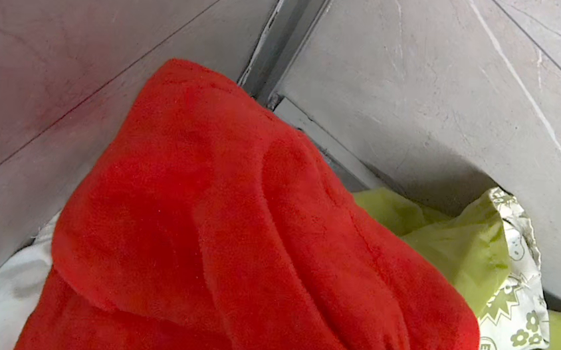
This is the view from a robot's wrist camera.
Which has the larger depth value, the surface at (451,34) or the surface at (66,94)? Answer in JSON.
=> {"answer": "surface at (451,34)"}
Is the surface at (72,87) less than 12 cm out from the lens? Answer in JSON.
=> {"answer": false}
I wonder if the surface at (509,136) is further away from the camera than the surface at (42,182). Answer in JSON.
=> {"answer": true}
